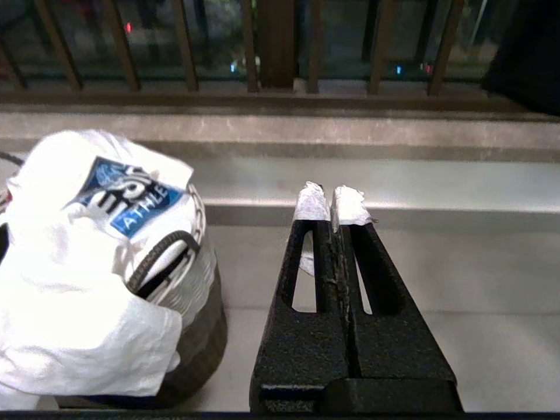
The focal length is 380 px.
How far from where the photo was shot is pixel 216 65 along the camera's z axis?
2.719 feet

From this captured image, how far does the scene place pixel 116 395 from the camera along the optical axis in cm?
47.1

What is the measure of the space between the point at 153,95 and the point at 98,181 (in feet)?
1.149

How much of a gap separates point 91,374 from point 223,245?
55.5cm

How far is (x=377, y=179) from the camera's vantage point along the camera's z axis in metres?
0.881

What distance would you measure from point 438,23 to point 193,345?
2.397ft

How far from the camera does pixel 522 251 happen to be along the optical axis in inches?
35.51

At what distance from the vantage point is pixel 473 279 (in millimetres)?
858

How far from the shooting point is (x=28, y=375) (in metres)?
0.397

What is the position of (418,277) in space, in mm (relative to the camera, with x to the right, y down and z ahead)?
(323, 157, 870)

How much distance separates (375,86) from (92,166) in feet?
1.828

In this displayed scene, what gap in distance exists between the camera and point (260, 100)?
821 millimetres

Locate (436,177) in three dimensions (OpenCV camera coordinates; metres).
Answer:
(0.365, -0.076, 0.866)

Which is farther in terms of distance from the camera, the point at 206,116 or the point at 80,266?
the point at 206,116

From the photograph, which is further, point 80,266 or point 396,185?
point 396,185

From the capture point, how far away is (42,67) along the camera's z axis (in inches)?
33.58

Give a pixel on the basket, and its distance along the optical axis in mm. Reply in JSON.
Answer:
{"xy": [202, 303], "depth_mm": 572}
